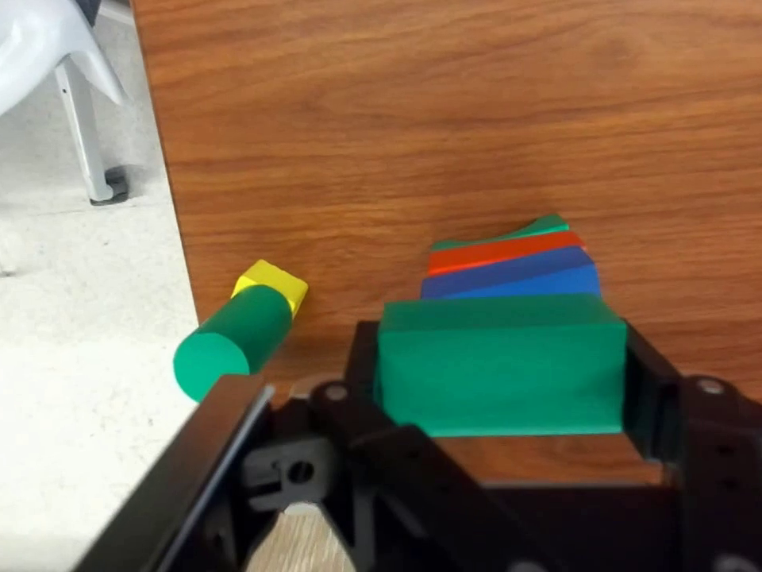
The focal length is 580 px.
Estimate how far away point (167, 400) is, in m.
1.252
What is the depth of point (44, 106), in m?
1.064
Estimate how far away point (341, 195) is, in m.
0.300
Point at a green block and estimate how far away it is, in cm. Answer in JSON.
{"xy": [501, 366], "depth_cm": 14.7}
